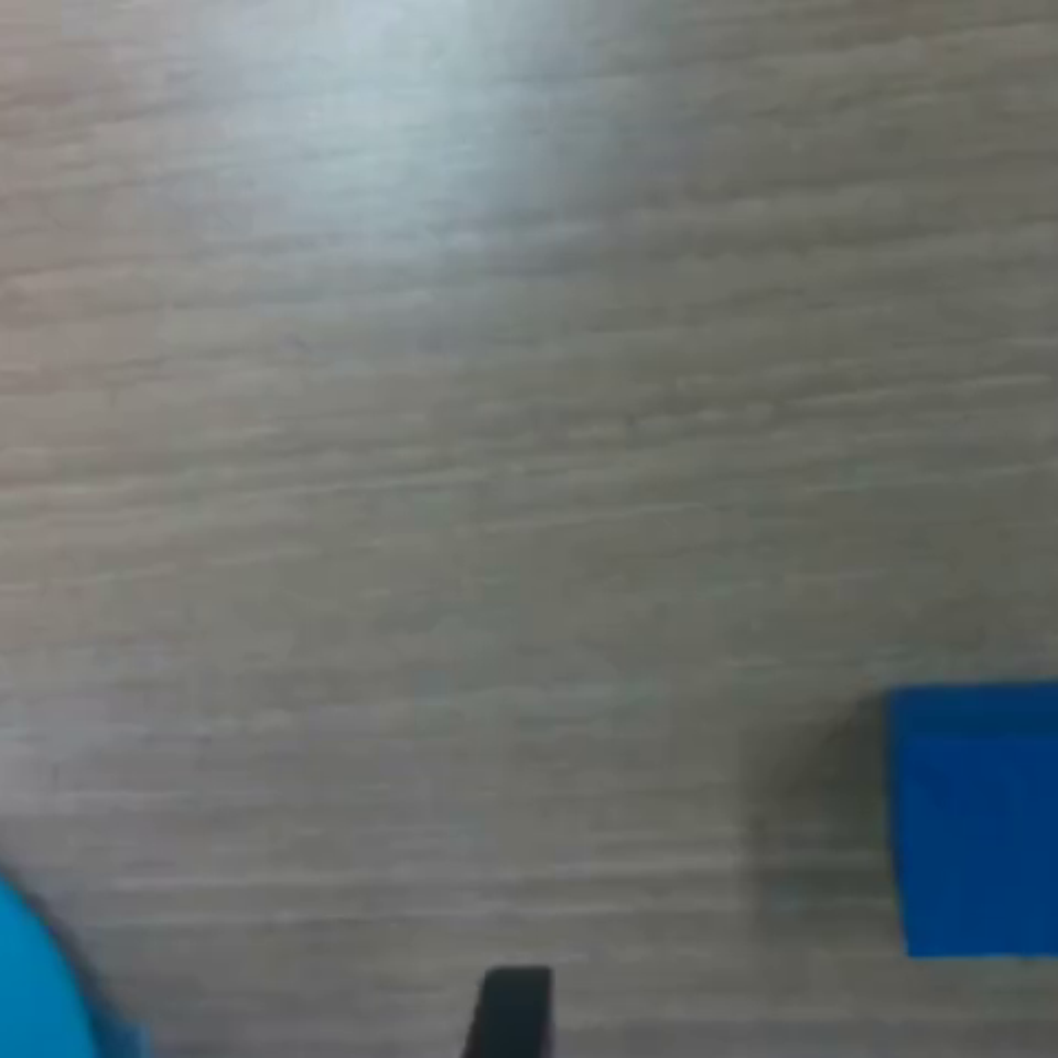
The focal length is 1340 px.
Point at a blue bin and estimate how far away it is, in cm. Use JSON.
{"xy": [5, 975], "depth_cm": 18.1}
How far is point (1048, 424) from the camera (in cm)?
17.1
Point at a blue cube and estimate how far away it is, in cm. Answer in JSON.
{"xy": [1010, 821], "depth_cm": 15.0}
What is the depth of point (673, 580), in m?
0.18
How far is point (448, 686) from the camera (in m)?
0.18
